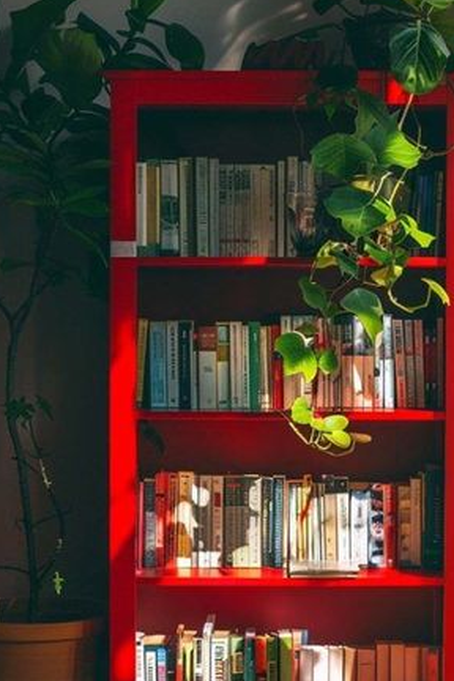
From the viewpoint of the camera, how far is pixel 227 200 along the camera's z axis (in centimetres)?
322

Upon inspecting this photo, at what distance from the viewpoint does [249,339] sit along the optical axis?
3.22 m

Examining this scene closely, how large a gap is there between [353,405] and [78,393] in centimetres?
81

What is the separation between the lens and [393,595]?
3528 mm

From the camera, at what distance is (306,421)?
10.1 feet

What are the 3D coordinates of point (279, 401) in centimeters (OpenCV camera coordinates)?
(13, 15, 322)

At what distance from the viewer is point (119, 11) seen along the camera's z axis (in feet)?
11.8

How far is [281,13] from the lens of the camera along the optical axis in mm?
3582

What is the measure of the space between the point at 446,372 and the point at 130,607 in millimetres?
946

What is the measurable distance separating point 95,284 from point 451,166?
942 millimetres

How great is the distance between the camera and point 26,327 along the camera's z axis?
3.58 meters

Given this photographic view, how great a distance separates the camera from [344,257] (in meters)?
3.05

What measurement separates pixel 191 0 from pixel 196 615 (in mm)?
1668

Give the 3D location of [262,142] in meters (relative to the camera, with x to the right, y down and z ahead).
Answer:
(0.10, -0.53, 3.55)

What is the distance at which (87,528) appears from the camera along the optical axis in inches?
141

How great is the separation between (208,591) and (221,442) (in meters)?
0.41

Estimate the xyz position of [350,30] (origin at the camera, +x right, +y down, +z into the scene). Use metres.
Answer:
(0.30, -0.76, 3.23)

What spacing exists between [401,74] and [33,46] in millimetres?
955
